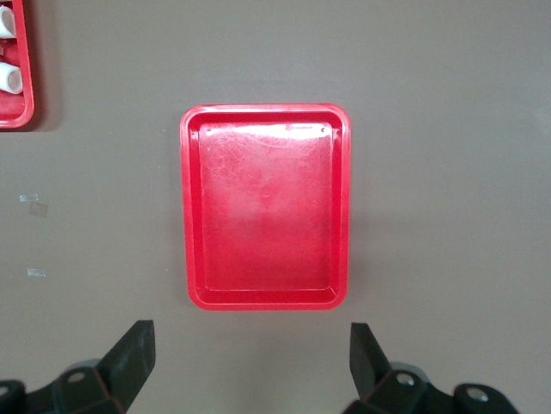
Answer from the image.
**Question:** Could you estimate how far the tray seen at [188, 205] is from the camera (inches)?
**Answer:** Approx. 20.8in.

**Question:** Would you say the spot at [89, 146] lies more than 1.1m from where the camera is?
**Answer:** No.

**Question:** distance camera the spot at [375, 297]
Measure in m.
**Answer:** Approx. 0.579m.

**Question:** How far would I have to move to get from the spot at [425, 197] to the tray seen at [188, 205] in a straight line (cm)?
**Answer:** Approx. 39.0cm.

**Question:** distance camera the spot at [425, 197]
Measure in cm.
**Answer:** Approx. 55.3cm.

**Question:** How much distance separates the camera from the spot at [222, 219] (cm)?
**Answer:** Approx. 56.2cm.

